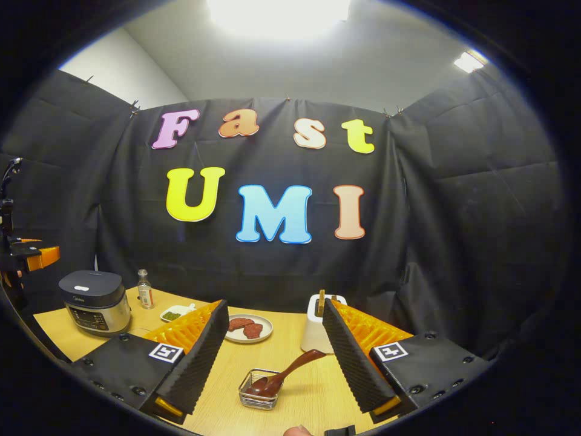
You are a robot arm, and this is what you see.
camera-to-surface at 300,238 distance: 95.1 cm
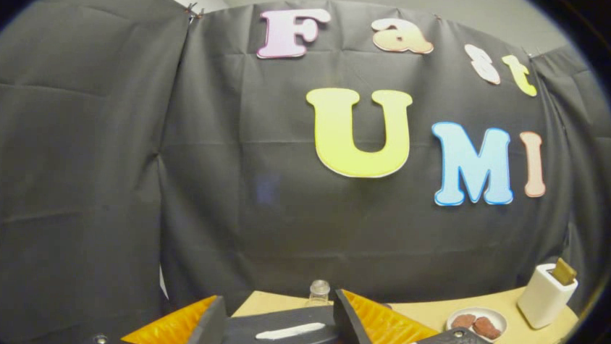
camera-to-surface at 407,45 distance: 74.0 cm
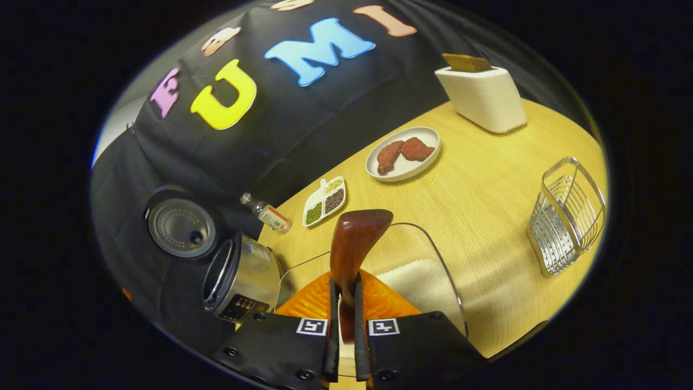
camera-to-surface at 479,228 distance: 19.8 cm
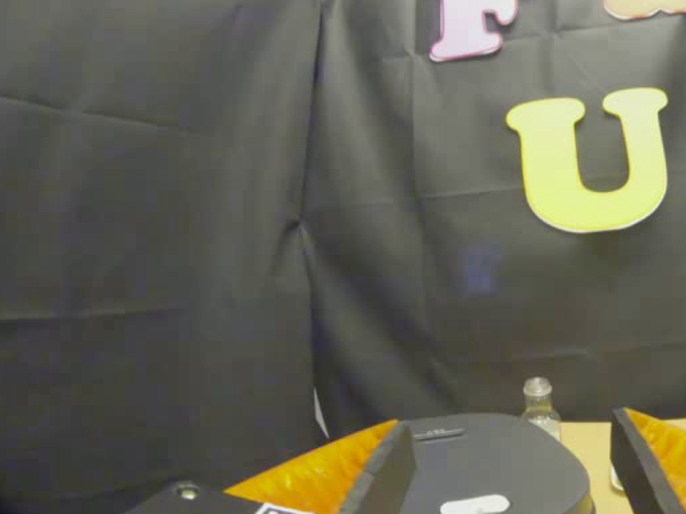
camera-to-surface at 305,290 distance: 113.5 cm
